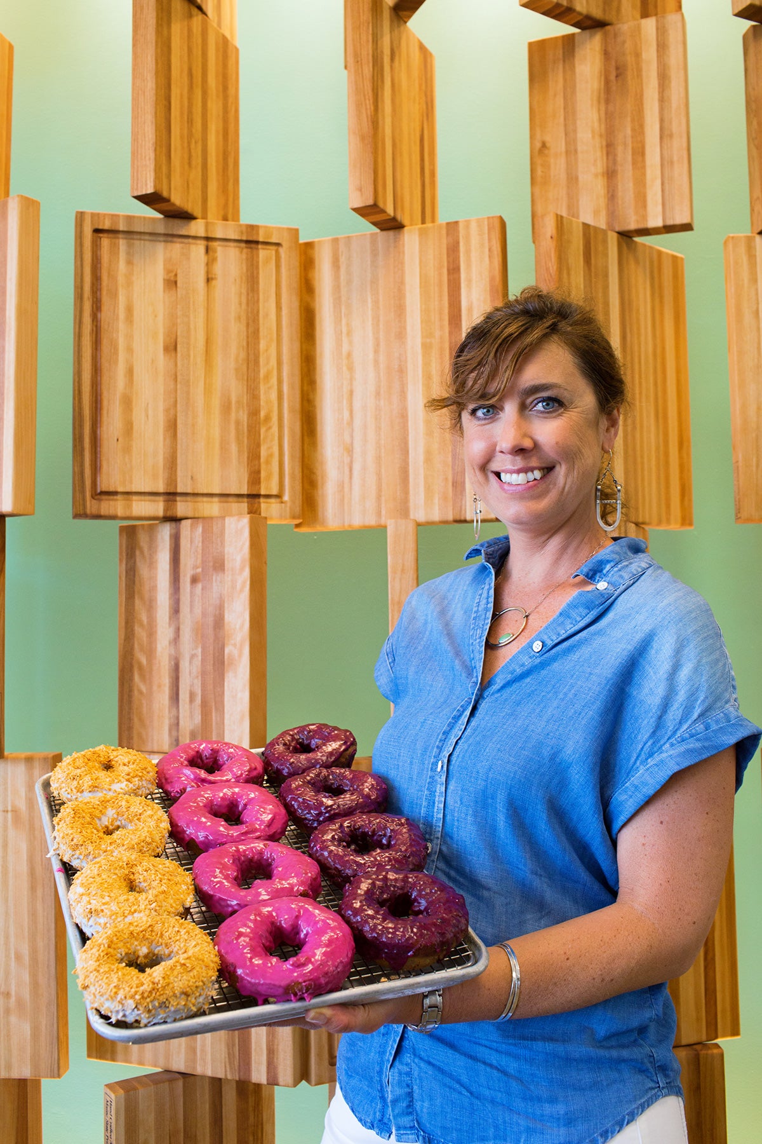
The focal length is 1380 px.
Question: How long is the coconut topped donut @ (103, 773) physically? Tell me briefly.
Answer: Probably 97 millimetres.

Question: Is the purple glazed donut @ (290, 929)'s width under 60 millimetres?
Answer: No

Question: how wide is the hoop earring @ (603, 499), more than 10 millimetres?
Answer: Yes

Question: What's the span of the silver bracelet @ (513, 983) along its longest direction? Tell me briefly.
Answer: I'd put the silver bracelet @ (513, 983) at 59 millimetres.

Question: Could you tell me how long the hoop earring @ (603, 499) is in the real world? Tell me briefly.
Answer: Roughly 77 millimetres at its longest.

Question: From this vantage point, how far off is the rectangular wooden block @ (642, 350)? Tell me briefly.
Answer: I'd estimate 1774 millimetres.

